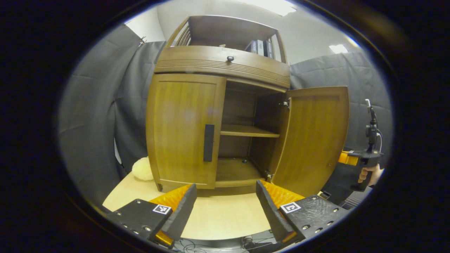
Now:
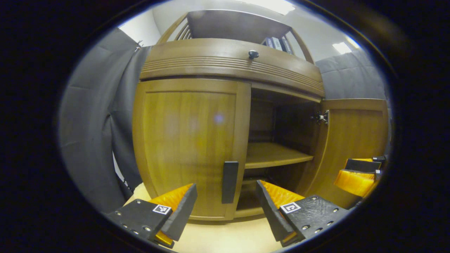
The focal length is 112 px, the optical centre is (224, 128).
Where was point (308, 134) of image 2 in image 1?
[277, 118]
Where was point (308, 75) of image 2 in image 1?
[276, 72]
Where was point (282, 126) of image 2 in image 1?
[260, 113]
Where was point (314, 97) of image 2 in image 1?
[280, 88]
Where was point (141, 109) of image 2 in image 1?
[154, 92]
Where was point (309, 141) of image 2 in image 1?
[277, 123]
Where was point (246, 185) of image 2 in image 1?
[229, 162]
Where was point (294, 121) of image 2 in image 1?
[268, 108]
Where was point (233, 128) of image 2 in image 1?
[213, 105]
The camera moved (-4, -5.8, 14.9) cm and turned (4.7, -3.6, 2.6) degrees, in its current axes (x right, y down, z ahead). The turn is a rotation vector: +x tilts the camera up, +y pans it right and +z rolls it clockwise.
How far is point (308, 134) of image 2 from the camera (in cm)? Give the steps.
Same point in image 1: (277, 118)
Lens distortion: too large to triangulate
Estimated depth ≈ 36.7 cm
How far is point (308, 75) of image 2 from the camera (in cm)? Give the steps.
Same point in image 1: (276, 72)
Lens distortion: too large to triangulate
Estimated depth ≈ 25.7 cm
